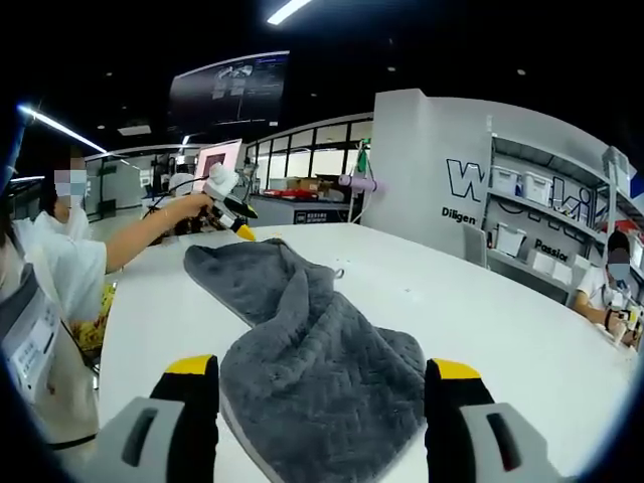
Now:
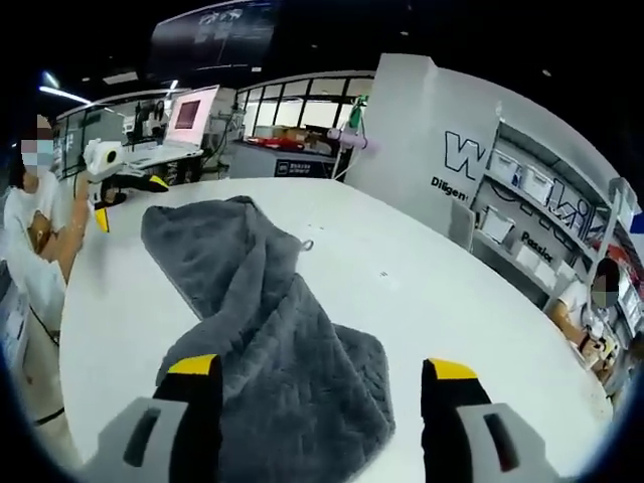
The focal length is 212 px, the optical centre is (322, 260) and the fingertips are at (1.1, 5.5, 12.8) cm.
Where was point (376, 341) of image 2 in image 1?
[410, 337]
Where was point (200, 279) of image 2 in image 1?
[250, 299]
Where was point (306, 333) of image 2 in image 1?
[350, 332]
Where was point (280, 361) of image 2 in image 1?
[331, 353]
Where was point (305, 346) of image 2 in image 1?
[351, 342]
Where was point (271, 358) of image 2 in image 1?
[323, 350]
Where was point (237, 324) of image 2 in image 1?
[292, 325]
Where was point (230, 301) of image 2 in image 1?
[282, 311]
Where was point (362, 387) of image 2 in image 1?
[405, 365]
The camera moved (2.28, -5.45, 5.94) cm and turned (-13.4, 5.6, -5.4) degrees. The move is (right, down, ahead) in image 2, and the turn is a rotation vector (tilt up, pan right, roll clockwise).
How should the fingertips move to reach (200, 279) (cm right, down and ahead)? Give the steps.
In image 1: (250, 299)
Lens distortion: large, but it has little effect on this depth
With the camera's turn undone = (250, 299) rotated by (13.4, -5.6, 5.4) degrees = (226, 241)
Disparity in y = 241 − 279 = -38 px
Pixels from centre = 241 − 260 = -19 px
Depth = (focal length × move down − pixels from centre × move ahead) / disparity = (212 × (-5.45) − (-19) × 5.94) / (-38) = (-1155.4 − (-112.86)) / (-38) = -1042.54 / (-38) = 27.4 cm
Right of the camera ≈ -17.9 cm
Down from the camera ≈ 2.8 cm
From the fingertips = (right, down, depth) − fingertips = (-17.9, 2.8, 27.4) − (1.1, 5.5, 12.8) = (-19.0, -2.7, 14.6) cm
Would the fingertips close on that exact spot? no
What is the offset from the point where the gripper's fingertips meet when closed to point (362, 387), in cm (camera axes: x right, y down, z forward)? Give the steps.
In image 1: (405, 365)
Lens distortion: large, but it has little effect on this depth
With the camera's turn undone = (405, 365) rotated by (13.4, -5.6, 5.4) degrees = (369, 312)
Disparity in y = 312 − 387 = -75 px
Pixels from centre = 312 − 260 = 52 px
Depth = (focal length × move down − pixels from centre × move ahead) / disparity = (212 × (-5.45) − 52 × 5.94) / (-75) = (-1155.4 − 308.88) / (-75) = -1464.28 / (-75) = 19.5 cm
Right of the camera ≈ 4.3 cm
Down from the camera ≈ 13.6 cm
From the fingertips = (right, down, depth) − fingertips = (4.3, 13.6, 19.5) − (1.1, 5.5, 12.8) = (3.2, 8.1, 6.7) cm
Would the fingertips close on that exact spot? no
